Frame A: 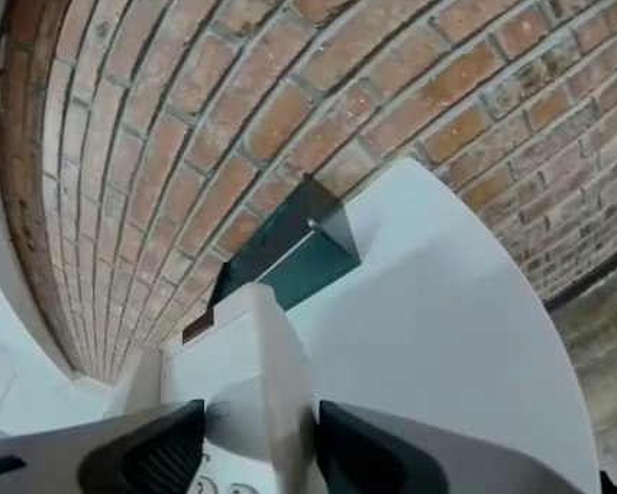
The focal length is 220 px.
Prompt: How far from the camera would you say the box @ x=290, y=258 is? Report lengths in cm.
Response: 24.6 centimetres from the camera.

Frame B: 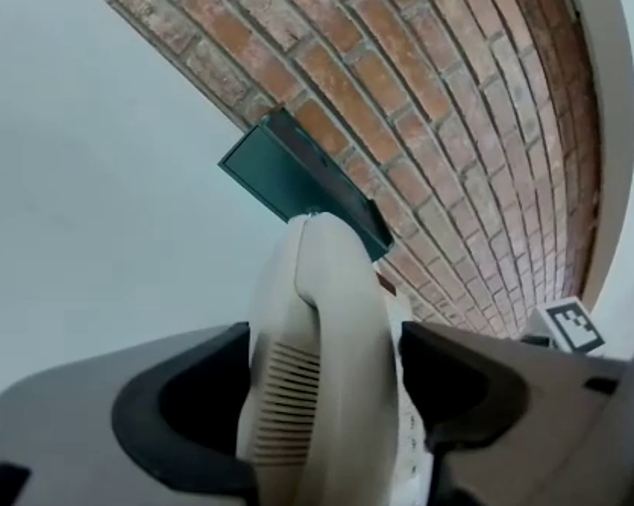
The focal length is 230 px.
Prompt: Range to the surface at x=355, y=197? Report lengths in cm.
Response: Roughly 35.9 centimetres.

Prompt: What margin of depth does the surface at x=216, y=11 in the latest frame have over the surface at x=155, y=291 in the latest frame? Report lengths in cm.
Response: 7.5 centimetres farther.

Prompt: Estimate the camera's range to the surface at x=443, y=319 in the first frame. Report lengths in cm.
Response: Estimated at 16.0 centimetres.

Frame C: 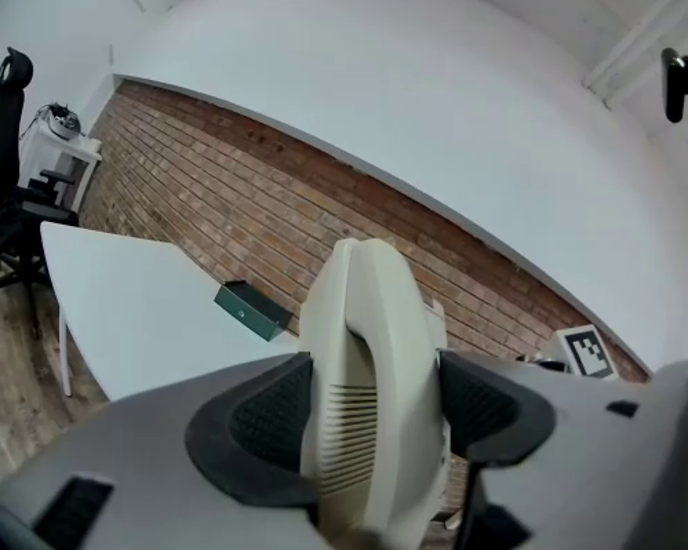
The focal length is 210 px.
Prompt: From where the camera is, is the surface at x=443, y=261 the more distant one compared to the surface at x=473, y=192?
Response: Yep.

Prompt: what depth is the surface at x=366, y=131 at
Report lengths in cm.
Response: That's 62.8 centimetres.

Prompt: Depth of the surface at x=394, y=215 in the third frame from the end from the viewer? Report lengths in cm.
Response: 26.9 centimetres or so.

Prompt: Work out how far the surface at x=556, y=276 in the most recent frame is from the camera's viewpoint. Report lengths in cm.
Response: About 54.9 centimetres.

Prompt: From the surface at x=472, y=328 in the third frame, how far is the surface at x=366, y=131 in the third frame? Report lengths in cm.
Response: About 86.0 centimetres apart.

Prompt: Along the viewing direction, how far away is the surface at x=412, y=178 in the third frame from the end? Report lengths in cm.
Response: Approximately 28.2 centimetres.

